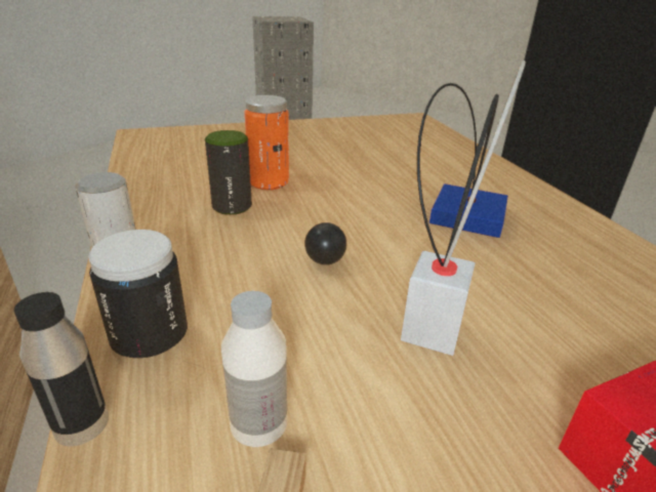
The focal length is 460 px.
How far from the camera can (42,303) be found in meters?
0.34

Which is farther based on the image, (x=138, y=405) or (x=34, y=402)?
(x=34, y=402)

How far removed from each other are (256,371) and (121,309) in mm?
169

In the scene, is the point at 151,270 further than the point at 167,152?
No

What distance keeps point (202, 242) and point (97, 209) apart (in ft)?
0.58

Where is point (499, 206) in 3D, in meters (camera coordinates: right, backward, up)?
(0.277, -0.747, 0.064)

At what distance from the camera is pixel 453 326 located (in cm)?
47.4

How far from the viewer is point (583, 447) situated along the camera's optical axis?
0.38 m

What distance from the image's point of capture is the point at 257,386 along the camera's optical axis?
356 millimetres

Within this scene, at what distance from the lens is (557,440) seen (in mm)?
409

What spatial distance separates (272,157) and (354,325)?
0.39 metres

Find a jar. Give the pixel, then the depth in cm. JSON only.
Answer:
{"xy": [268, 140], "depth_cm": 78.5}

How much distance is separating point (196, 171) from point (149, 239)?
466 mm

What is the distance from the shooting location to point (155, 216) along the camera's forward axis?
73.7 centimetres

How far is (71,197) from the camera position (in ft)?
7.45

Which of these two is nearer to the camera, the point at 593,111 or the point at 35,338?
the point at 35,338

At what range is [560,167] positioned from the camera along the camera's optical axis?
1497 mm

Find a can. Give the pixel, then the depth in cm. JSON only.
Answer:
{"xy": [229, 171], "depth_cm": 70.8}

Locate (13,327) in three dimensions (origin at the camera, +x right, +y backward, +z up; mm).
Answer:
(-803, -1185, -208)

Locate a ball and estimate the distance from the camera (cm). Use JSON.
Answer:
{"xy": [325, 243], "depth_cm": 59.8}
